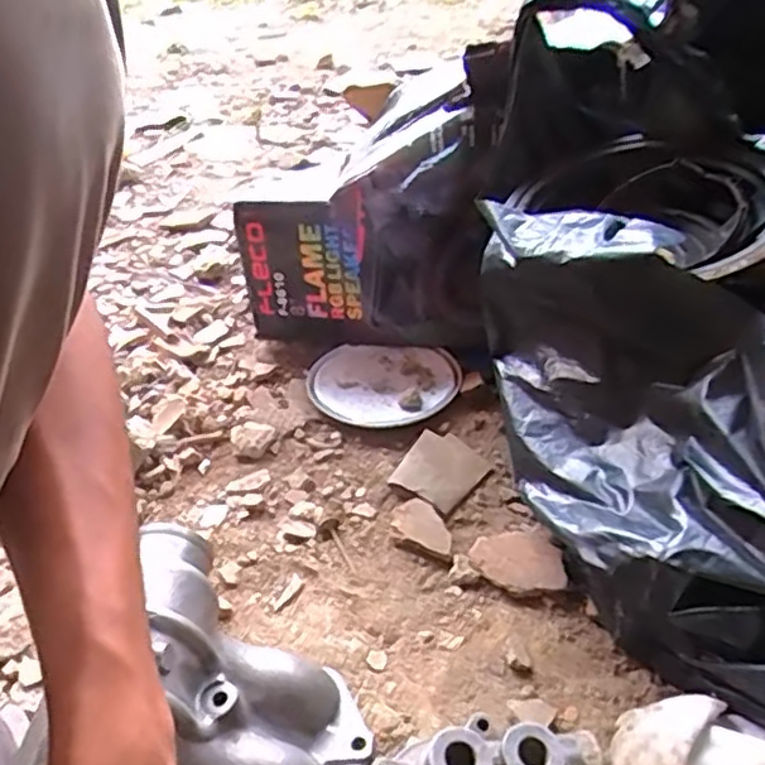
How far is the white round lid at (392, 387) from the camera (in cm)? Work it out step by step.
Edges: (305, 382), (460, 389)
Real size: about 14.7 cm
Size in the image = sqrt((460 - 305)^2 + (389 - 382)^2) = 155 px
Focal length: about 740 px
Depth = focal length * real size / size in the image = 740 * 14.7 / 155 = 70.2 cm
